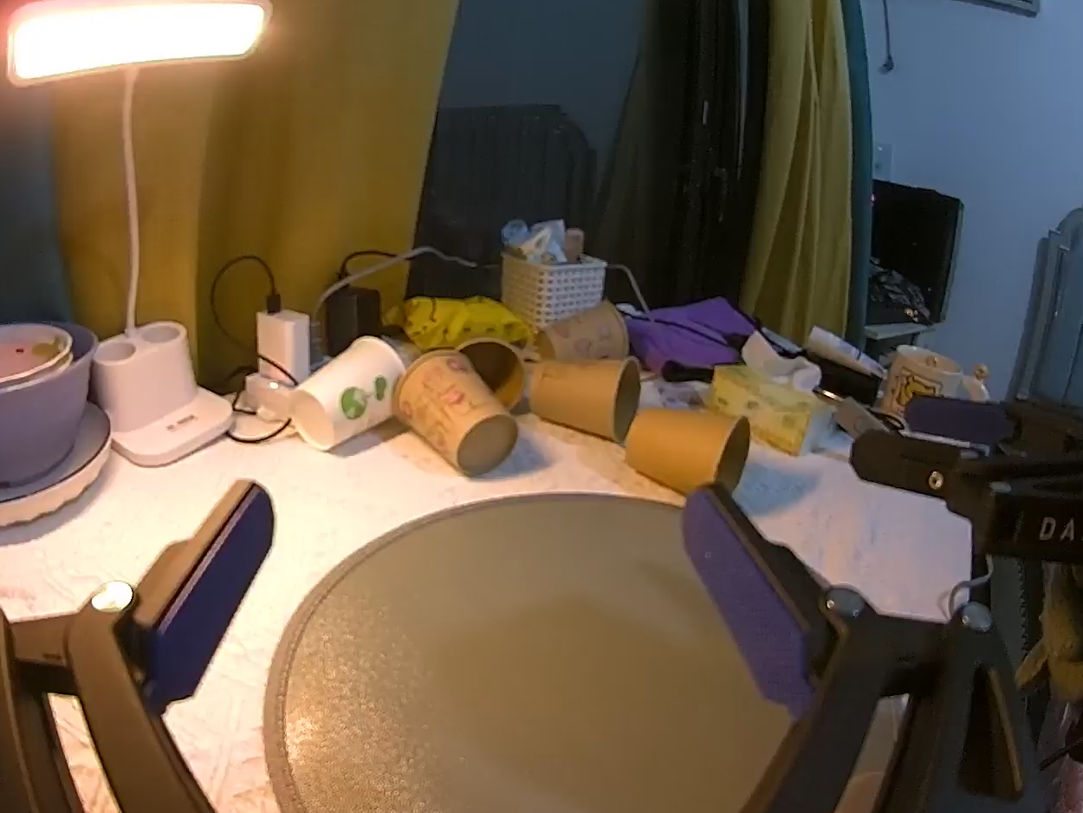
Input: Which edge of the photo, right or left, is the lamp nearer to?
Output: left
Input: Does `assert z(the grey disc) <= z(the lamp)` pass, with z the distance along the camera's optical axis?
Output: yes
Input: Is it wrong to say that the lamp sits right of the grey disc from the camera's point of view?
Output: yes
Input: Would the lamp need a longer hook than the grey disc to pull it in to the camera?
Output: yes
